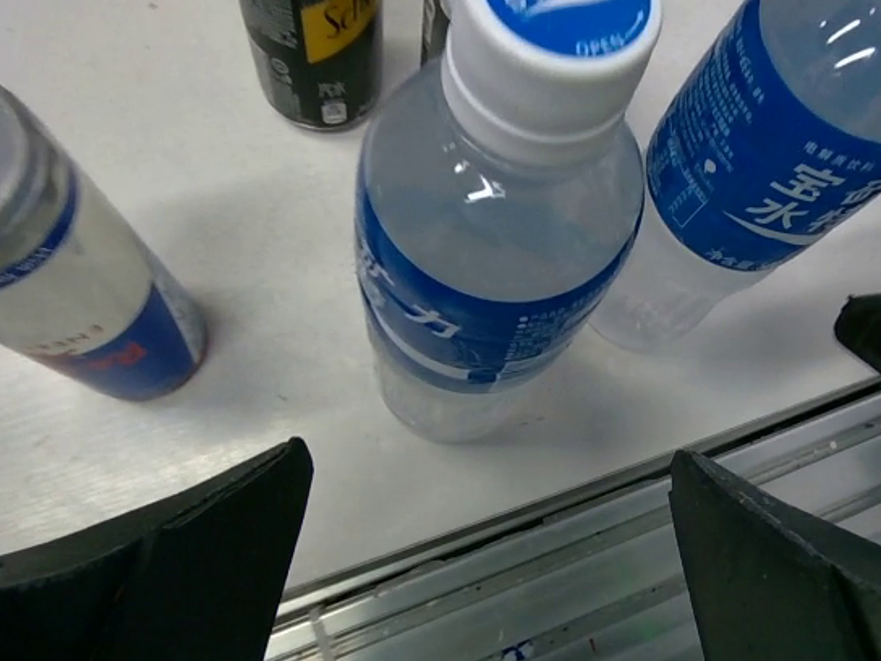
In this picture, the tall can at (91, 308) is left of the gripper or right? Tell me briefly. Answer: Left for the tall can at (91, 308).
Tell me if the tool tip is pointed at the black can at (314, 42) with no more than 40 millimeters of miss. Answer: No
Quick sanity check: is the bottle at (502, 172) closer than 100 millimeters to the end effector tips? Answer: Yes
